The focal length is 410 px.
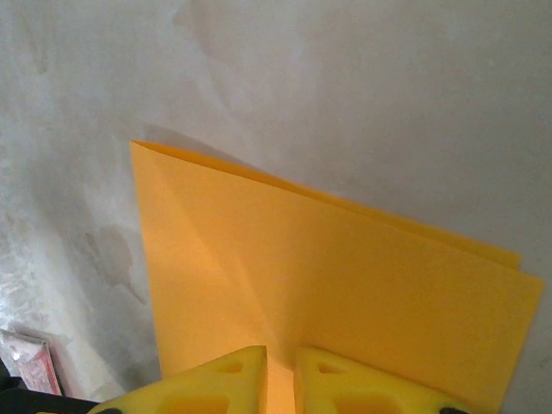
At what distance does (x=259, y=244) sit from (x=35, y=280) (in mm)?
223

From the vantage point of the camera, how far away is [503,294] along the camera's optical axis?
5.7 centimetres

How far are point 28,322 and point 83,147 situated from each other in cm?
22.8

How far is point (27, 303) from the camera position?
291 millimetres

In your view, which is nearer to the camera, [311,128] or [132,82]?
[311,128]

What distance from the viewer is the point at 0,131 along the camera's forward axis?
0.22 meters

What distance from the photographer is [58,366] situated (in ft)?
0.90

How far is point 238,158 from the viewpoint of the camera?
0.09m

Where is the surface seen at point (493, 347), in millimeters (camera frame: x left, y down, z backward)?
(-33, 21, -60)

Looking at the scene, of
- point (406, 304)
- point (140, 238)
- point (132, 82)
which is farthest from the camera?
point (140, 238)

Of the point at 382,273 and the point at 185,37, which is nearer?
the point at 382,273

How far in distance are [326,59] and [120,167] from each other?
0.09 metres

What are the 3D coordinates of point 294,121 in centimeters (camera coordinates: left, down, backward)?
(-0.4, -1.6, -7.7)

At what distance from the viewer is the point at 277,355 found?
97 millimetres

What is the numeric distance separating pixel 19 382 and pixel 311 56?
0.20 metres

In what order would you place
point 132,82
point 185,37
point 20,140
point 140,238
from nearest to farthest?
point 185,37 < point 132,82 < point 140,238 < point 20,140

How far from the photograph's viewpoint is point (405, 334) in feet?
0.23

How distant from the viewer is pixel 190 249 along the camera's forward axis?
111 mm

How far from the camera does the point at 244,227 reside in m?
0.09

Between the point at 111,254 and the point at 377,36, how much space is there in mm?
131

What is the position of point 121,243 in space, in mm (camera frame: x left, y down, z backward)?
(56, 13, -148)

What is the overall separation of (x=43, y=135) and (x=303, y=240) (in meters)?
0.15

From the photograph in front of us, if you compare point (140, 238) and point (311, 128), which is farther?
point (140, 238)
